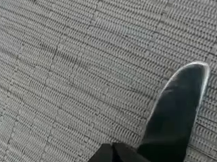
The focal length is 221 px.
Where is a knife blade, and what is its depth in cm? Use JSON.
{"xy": [174, 120], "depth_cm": 9.7}
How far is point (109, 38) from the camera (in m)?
0.104
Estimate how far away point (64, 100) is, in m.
0.116
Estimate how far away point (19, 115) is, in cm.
12.8
